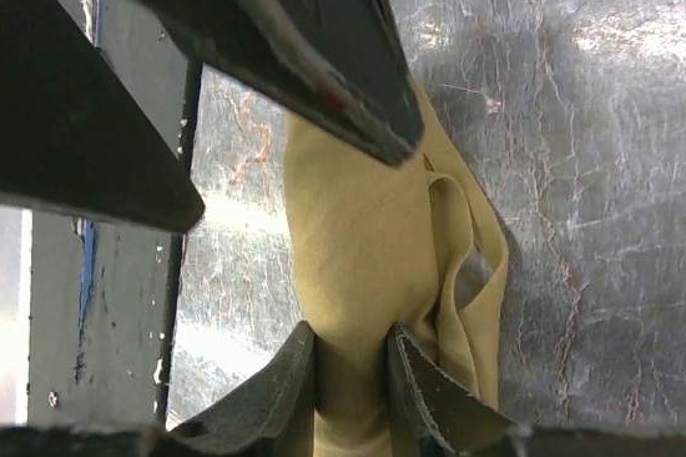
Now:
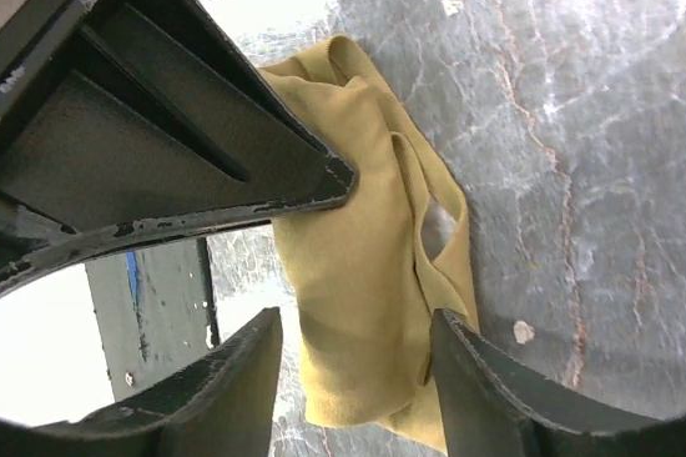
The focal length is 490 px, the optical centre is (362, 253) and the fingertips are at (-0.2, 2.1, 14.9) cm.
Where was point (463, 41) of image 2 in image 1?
[498, 141]
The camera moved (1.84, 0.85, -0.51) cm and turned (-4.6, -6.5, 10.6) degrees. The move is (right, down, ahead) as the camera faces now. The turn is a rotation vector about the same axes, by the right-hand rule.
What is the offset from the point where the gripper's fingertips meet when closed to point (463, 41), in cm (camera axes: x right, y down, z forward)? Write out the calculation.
Match in image 1: (498, 141)
Lens distortion: small
With the camera's turn undone = (498, 141) rotated by (4.6, 6.5, -10.6) degrees = (535, 64)
Shift in x = 535 - 463 = 72 px
Pixels from centre = 535 - 362 = 173 px
Depth = (focal length · move right - pixels from centre · move ahead) / shift = (490 · 1.84 - 173 · (-0.51)) / 72 = (901.6 - (-88.23)) / 72 = 989.83 / 72 = 13.7 cm
Right of the camera = (x - centre x) · depth / focal length = (463 - 362) · 13.7 / 490 = 2.8 cm
Down from the camera = (y - centre y) · depth / focal length = (41 - 253) · 13.7 / 490 = -5.9 cm
Offset = (right, down, depth) - fingertips = (2.8, -5.9, 13.7) - (-0.2, 2.1, 14.9) = (3.0, -8.0, -1.2) cm
Between the fingers? no
